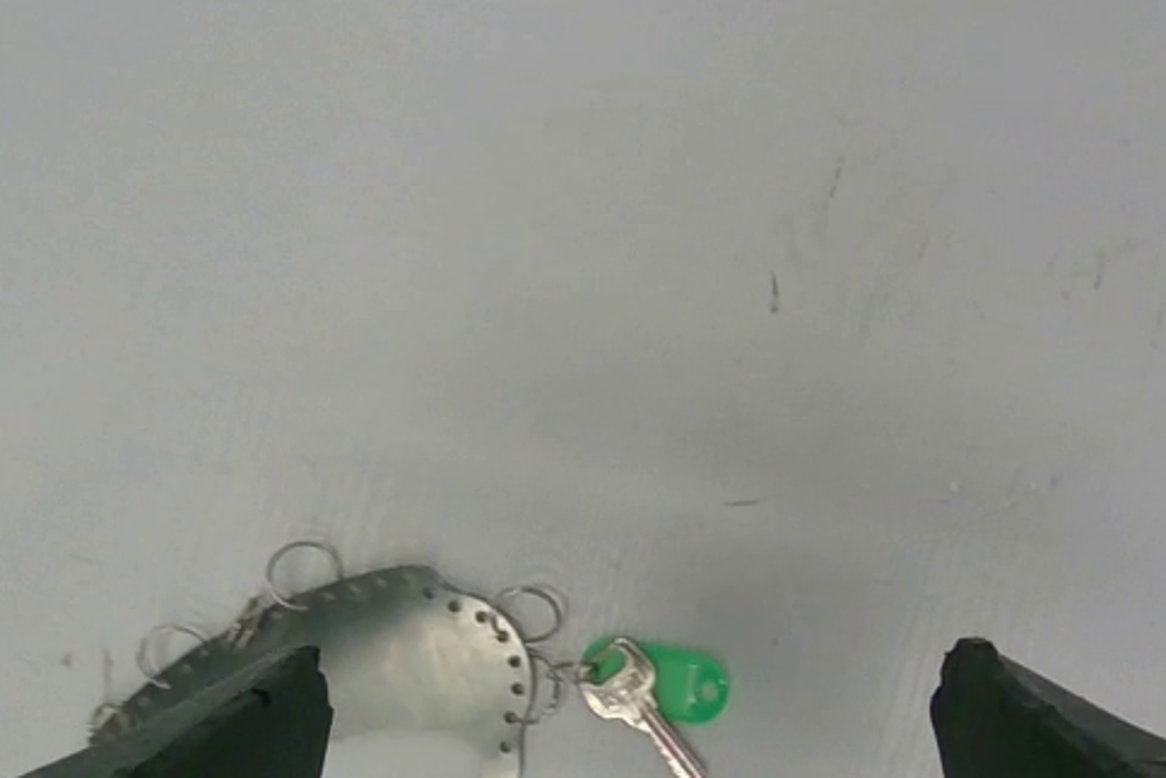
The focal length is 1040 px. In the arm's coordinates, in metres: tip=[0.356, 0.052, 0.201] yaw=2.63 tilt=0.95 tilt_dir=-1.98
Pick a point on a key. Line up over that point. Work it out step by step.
Key: at (642, 709)
Going straight down, the gripper lands at: (723, 631)
Gap right in the image ~ -0.027 m
Gap up in the image ~ -0.025 m
Image right, in the arm's axes = (cos(yaw), sin(yaw)) = (cos(2.63), sin(2.63)) = (-0.872, 0.490)
Image up, in the arm's axes = (-sin(yaw), cos(yaw)) = (-0.490, -0.872)
Move = gap right * image right + gap up * image up = -0.027 * (-0.872, 0.490) + (-0.025) * (-0.490, -0.872) = (0.036, 0.009) m
Target = tip + move = (0.356, 0.052) + (0.036, 0.009) = (0.392, 0.061) m
Distance to move = sqrt(0.036**2 + 0.009**2) = 0.037 m
Lined up before moving (within 0.02 m)? 0.037 >= 0.02, so no
